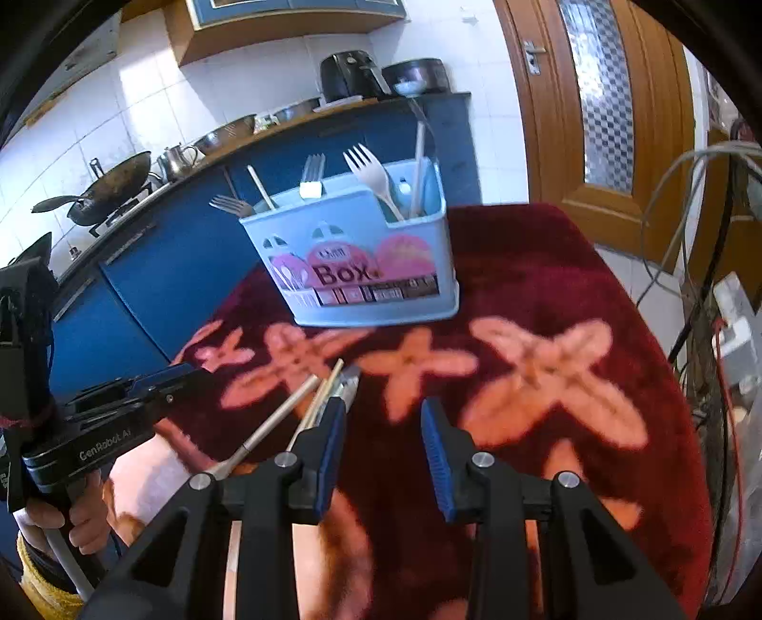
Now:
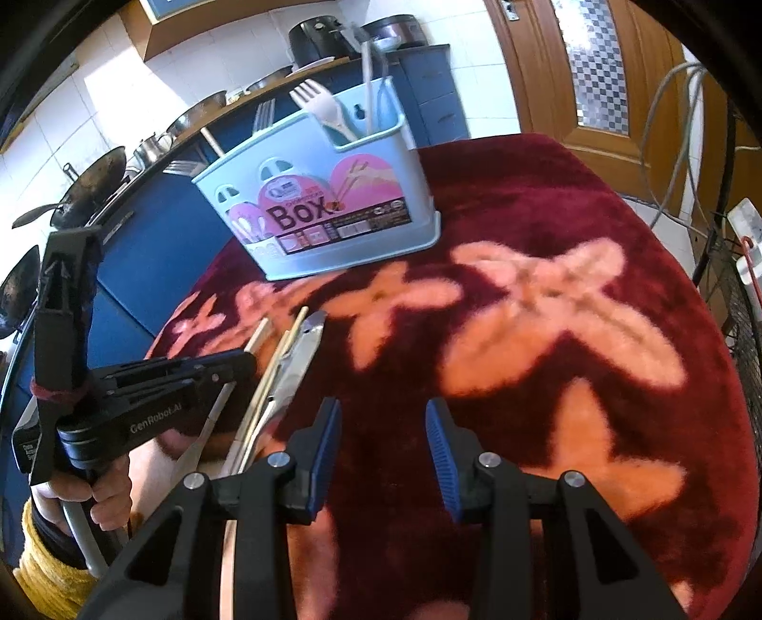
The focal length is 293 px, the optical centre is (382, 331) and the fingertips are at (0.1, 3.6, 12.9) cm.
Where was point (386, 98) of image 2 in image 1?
[432, 180]
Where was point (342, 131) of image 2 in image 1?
[388, 203]
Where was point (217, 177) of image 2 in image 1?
[267, 225]
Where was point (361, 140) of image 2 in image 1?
[409, 222]
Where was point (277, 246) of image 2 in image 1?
[314, 297]
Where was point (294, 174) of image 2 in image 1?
[346, 242]
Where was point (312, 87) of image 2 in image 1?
[364, 154]
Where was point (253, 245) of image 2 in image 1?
[290, 292]
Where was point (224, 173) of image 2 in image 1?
[275, 224]
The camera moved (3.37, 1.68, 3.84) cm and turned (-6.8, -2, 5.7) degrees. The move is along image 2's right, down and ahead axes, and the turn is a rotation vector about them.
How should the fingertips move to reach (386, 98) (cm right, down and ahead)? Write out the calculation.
Same point in image 1: (432, 180)
Lens distortion: too large to triangulate
Estimated depth ≈ 17.1 cm
Right of the camera ≈ 0.3 cm
Down from the camera ≈ -17.7 cm
Offset = (right, down, depth) − fingertips = (0.3, -17.7, 17.1) − (0.1, 3.6, 12.9) = (0.2, -21.3, 4.2) cm
Would closing now pinch that exact spot? no
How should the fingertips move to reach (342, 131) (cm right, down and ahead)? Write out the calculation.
Same point in image 1: (388, 203)
Lens distortion: too large to triangulate
Estimated depth ≈ 20.2 cm
Right of the camera ≈ -3.3 cm
Down from the camera ≈ -16.6 cm
Offset = (right, down, depth) − fingertips = (-3.3, -16.6, 20.2) − (0.1, 3.6, 12.9) = (-3.4, -20.2, 7.3) cm
Would closing now pinch that exact spot? no
